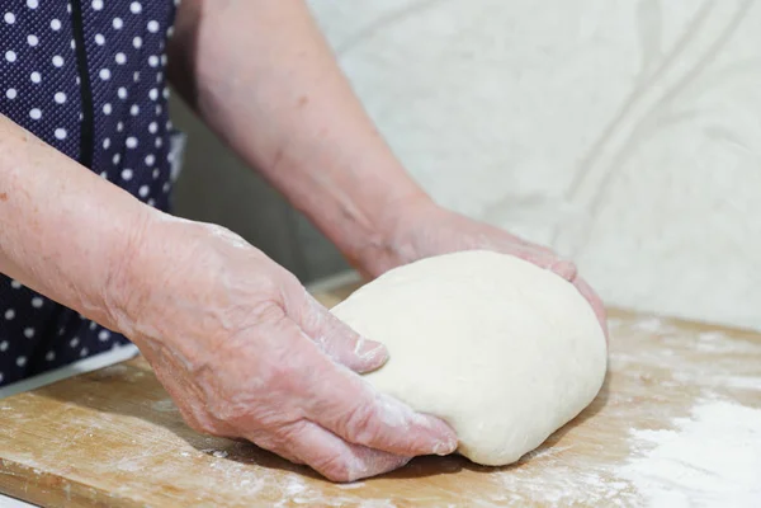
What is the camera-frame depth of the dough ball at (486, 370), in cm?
97.0
